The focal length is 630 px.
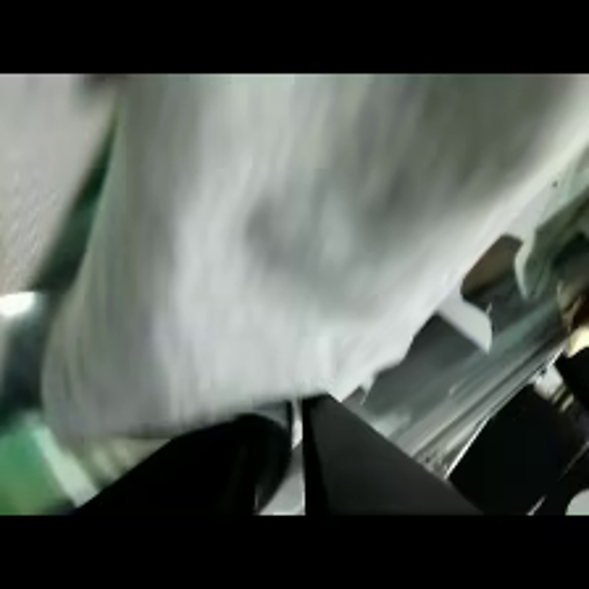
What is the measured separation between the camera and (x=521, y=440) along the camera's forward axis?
549 millimetres

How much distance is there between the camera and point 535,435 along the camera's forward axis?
0.545m

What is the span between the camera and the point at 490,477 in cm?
56.3

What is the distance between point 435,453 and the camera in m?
0.456

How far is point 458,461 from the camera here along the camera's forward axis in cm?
56.8

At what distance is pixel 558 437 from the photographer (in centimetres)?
53.8

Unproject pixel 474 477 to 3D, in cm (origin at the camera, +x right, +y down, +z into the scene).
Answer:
(18.1, 15.7, 57.2)

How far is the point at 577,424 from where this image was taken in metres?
0.550

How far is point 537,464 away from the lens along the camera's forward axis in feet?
1.777

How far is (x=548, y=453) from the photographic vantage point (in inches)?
21.21

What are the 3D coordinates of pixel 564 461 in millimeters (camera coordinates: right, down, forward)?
(244, 132, 532)
